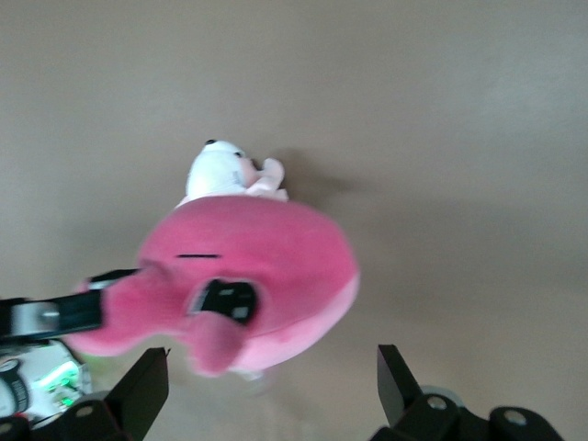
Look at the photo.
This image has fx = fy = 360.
[request] Relative to the gripper, how far over to the left or right is the toy at (242, 277)?
[reply] 0.021 metres to the left
[request] Along the approach direction, how far is the toy at (242, 277) past the fingertips?
[reply] 0.053 metres
[request] Does pointing the jaws straight at the toy at (242, 277) require an upward or a downward shift in the gripper camera image?
[reply] Up
